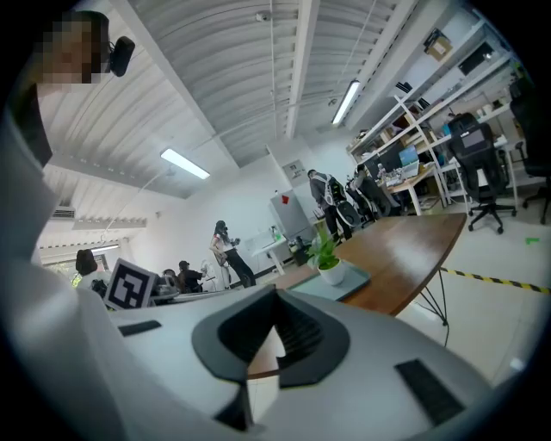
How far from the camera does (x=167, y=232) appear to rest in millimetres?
3056

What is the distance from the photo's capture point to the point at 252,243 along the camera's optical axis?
240.7cm

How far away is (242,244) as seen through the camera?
3010 mm

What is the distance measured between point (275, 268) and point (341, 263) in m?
2.72

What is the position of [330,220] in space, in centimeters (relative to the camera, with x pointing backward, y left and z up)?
(-212.3, -92.7, -6.3)

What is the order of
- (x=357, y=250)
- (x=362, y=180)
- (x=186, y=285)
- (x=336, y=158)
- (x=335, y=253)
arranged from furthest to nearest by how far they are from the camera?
(x=336, y=158), (x=186, y=285), (x=362, y=180), (x=335, y=253), (x=357, y=250)

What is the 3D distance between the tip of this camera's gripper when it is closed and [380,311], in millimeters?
371

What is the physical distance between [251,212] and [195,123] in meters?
2.09

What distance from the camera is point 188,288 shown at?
1901mm

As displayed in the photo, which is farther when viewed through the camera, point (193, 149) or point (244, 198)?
point (244, 198)

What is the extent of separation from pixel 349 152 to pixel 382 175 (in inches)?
56.05

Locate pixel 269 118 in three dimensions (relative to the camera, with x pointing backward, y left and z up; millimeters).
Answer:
(-2200, 128, 1933)

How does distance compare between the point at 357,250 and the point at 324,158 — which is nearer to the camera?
the point at 357,250

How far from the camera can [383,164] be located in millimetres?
2004

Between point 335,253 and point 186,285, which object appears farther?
point 186,285

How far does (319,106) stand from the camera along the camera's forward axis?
2366 millimetres

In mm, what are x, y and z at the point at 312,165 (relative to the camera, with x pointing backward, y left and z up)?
(-2930, -867, 1223)

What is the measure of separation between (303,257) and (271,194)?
166.0 centimetres

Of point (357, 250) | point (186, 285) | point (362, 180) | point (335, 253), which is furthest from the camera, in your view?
point (186, 285)

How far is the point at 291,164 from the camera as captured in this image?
293.5 cm

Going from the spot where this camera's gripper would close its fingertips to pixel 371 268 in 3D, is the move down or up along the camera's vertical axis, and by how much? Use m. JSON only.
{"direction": "down", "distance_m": 0.151}

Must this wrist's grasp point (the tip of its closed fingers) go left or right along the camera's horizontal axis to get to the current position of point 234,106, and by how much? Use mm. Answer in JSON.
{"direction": "left", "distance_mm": 621}

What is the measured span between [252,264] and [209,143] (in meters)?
2.74

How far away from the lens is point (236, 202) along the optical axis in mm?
3073

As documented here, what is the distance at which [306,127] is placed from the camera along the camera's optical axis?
3023mm

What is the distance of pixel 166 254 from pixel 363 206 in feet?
16.84

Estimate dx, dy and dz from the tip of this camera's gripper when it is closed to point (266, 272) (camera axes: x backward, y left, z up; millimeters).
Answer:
(-2841, 210, -1260)
